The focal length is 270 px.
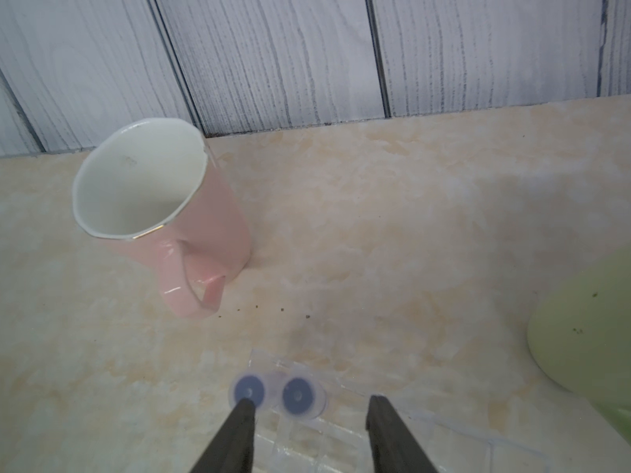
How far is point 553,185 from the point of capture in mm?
251

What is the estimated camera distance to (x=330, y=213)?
259mm

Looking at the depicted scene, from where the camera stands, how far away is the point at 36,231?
0.283 metres

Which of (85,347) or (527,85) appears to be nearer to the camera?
(85,347)

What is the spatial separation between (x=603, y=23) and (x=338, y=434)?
399 millimetres

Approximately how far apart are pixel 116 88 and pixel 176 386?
11.60 inches

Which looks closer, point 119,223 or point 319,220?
point 119,223

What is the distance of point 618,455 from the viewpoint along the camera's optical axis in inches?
6.36

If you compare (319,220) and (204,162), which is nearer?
(204,162)

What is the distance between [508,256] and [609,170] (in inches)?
5.24

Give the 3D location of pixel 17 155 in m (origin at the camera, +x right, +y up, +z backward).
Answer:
(-0.399, 0.101, -0.354)

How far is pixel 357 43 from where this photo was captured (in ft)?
0.867

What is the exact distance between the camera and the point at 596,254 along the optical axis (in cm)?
21.9

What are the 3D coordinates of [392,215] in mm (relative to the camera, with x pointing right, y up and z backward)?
(72, 18, -252)

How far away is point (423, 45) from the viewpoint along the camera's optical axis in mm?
267

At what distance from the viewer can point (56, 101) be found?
11.85 inches

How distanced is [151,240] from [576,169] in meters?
0.355
